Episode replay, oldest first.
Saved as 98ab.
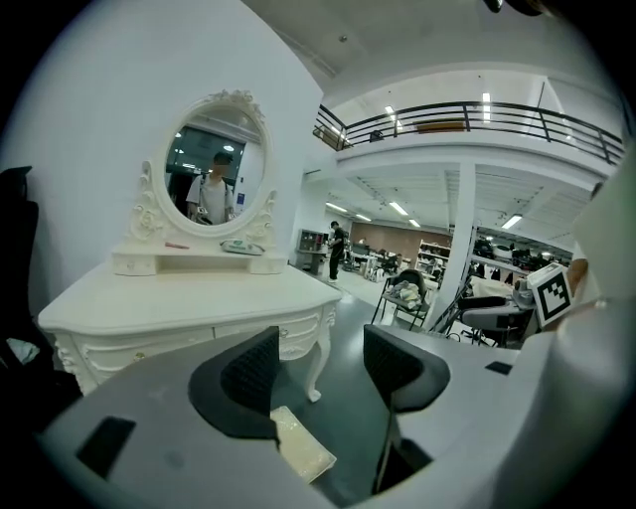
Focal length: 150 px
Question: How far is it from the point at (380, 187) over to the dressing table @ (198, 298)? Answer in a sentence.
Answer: The distance of the point at (380, 187) from the dressing table @ (198, 298) is about 170.4 in.

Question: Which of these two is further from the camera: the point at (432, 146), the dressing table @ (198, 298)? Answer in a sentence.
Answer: Comparing the point at (432, 146) with the dressing table @ (198, 298), the object at greater depth is the point at (432, 146).

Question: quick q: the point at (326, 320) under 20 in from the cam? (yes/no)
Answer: no

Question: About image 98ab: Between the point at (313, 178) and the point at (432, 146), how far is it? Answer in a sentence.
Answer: Measured in 3D, the distance from the point at (432, 146) to the point at (313, 178) is 109.6 in.

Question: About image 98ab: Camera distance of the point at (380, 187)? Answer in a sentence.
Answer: The z-distance from the camera to the point at (380, 187) is 145.1 in.

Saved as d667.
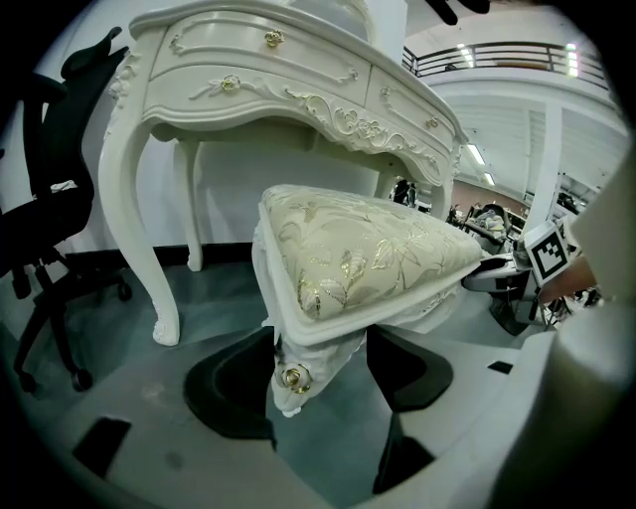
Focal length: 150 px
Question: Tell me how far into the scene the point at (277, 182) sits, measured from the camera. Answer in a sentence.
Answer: The camera is separated from the point at (277, 182) by 23.7 in.

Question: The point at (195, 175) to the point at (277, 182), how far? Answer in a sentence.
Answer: In the real scene, the point at (195, 175) and the point at (277, 182) are separated by 13.6 in, point to point.

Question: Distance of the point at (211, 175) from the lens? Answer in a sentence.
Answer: The point at (211, 175) lies at roughly 18.9 in from the camera.

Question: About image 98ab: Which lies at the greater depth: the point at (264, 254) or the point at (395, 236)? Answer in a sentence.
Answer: In terms of distance to the camera, between the point at (264, 254) and the point at (395, 236) the larger belongs to the point at (395, 236).

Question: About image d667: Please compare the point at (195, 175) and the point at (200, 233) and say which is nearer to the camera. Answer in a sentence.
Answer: The nearer to the camera, of the point at (195, 175) and the point at (200, 233), is the point at (195, 175).

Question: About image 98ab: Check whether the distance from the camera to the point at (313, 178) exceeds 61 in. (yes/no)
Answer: yes

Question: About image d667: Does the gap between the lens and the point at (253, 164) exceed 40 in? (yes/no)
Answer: no

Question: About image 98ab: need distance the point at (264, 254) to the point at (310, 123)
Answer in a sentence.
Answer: Going straight from the point at (264, 254) to the point at (310, 123) covers 33.6 in.

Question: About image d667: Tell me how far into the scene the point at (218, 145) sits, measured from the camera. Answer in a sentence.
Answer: From the lens, the point at (218, 145) is about 16.8 in away.

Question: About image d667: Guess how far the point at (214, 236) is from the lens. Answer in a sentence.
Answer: The camera is separated from the point at (214, 236) by 24.0 in.

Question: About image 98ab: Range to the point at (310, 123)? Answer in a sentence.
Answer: Relative to the camera, the point at (310, 123) sits at a depth of 30.2 in.

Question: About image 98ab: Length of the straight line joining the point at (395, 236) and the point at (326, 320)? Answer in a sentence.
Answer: The straight-line distance between the point at (395, 236) and the point at (326, 320) is 206.8 in.

